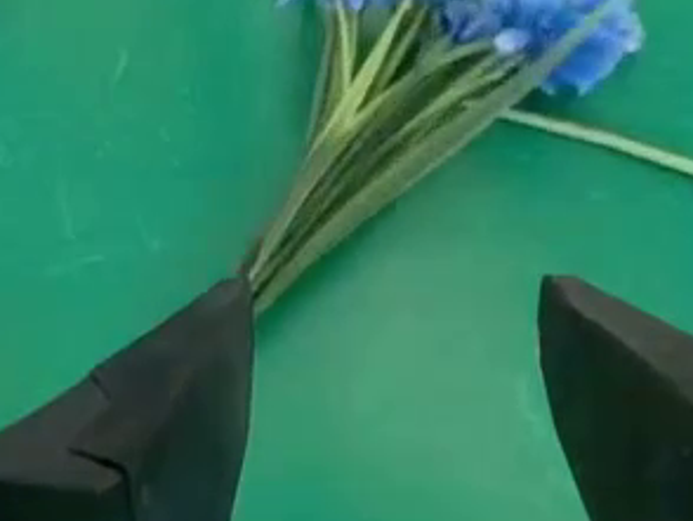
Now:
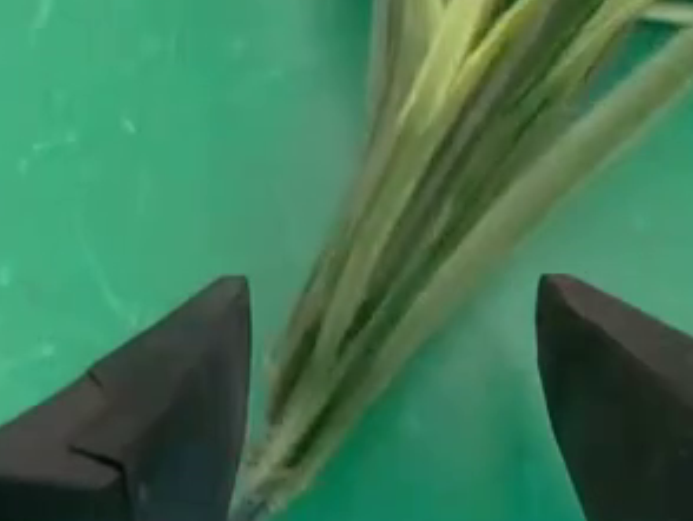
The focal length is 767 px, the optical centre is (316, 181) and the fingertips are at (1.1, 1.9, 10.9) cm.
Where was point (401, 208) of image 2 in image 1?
[309, 191]
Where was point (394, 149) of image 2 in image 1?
[312, 157]
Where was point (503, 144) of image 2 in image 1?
[370, 162]
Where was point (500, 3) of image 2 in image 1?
[382, 87]
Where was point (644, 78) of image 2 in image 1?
[445, 132]
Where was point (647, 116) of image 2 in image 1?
[445, 152]
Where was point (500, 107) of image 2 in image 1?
[372, 142]
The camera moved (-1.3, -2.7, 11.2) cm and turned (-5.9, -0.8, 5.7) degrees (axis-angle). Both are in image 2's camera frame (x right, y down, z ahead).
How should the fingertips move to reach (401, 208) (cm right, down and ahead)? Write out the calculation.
Same point in image 1: (309, 191)
Lens distortion: small
Without the rotation = (309, 191) rotated by (5.9, 0.8, -5.7) degrees = (317, 112)
Parallax in y = 112 - 208 = -96 px
Pixels from centre = 112 - 181 = -69 px
Depth = (focal length * move down - pixels from centre * move ahead) / parallax = (767 * (-2.7) - (-69) * 11.2) / (-96) = (-2070.9 - (-772.8)) / (-96) = -1298.1 / (-96) = 13.5 cm
Right of the camera = (x - centre x) * depth / focal length = (401 - 316) * 13.5 / 767 = 1.5 cm
Down from the camera = (y - centre y) * depth / focal length = (208 - 181) * 13.5 / 767 = 0.5 cm
Offset = (right, down, depth) - fingertips = (1.5, 0.5, 13.5) - (1.1, 1.9, 10.9) = (0.4, -1.4, 2.6) cm
Would the fingertips close on that exact spot? no
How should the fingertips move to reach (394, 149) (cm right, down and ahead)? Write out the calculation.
Same point in image 1: (312, 157)
Lens distortion: small
Without the rotation = (312, 157) rotated by (5.9, 0.8, -5.7) degrees = (316, 78)
Parallax in x = 316 - 394 = -78 px
Pixels from centre = 316 - 316 = 0 px
Depth = (focal length * move right - pixels from centre * move ahead) / parallax = (767 * (-1.3) - 0 * 11.2) / (-78) = (-997.1 - 0) / (-78) = -997.1 / (-78) = 12.8 cm
Right of the camera = (x - centre x) * depth / focal length = (394 - 316) * 12.8 / 767 = 1.3 cm
Down from the camera = (y - centre y) * depth / focal length = (149 - 181) * 12.8 / 767 = -0.5 cm
Offset = (right, down, depth) - fingertips = (1.3, -0.5, 12.8) - (1.1, 1.9, 10.9) = (0.2, -2.4, 1.9) cm
Would the fingertips close on that exact spot? no
